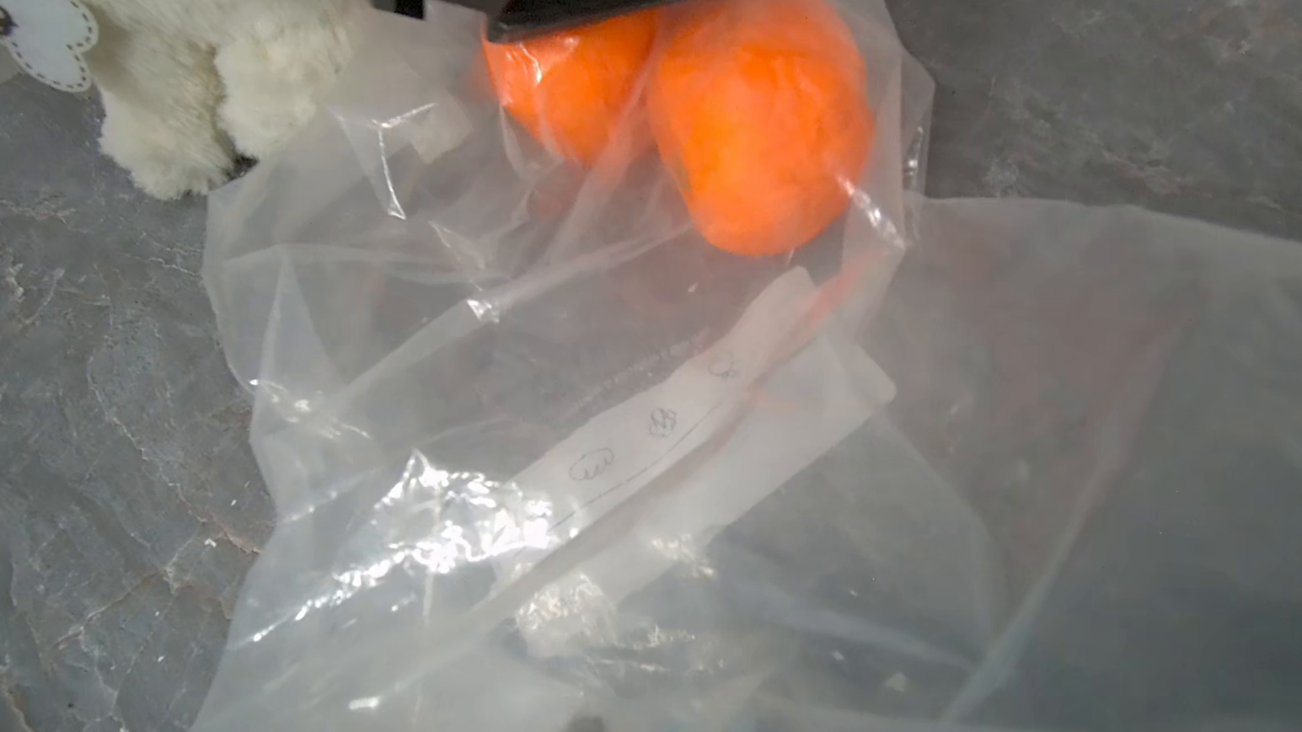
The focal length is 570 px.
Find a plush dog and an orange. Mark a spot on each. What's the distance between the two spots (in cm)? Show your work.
Plush dog: pixel (222, 0), depth ≈ 18.3 cm
Orange: pixel (756, 77), depth ≈ 15.0 cm
Offset across the image ≈ 17.3 cm
Depth offset = 18.3 − 15.0 = 3.3 cm
Straight-line distance = √(offset across the image² + depth offset²) = √(17.3² + 3.3²) = 17.6 cm
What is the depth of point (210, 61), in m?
0.208
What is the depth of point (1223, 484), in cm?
15.7
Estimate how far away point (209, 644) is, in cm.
18.7
